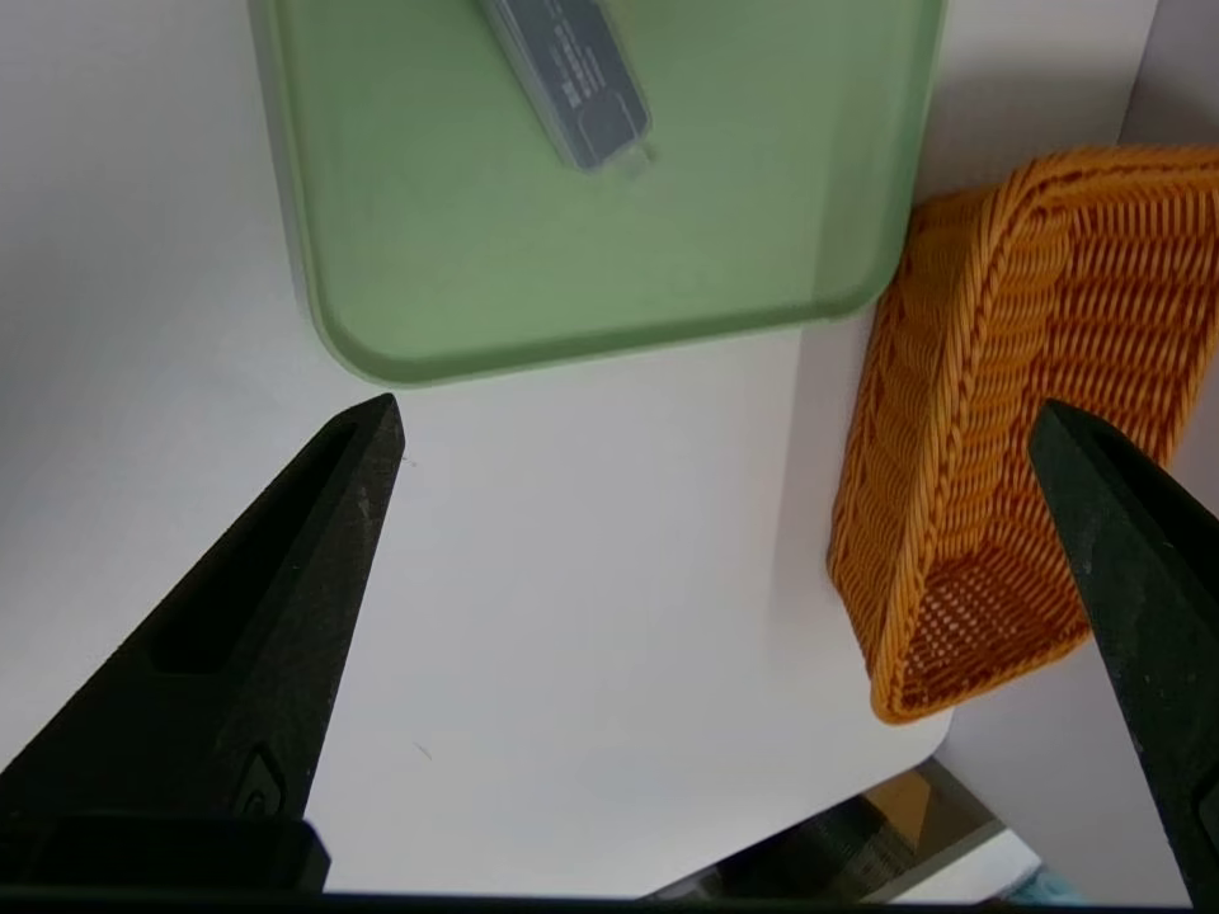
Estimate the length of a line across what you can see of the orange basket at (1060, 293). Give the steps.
True size ≈ 28.3 cm
Edge pixels: (894, 721), (1116, 148)
Apparent size = √((1116 - 894)² + (721 - 148)²) = 615 px
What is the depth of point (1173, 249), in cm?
42.0
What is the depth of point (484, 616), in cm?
38.1
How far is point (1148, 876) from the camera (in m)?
0.530
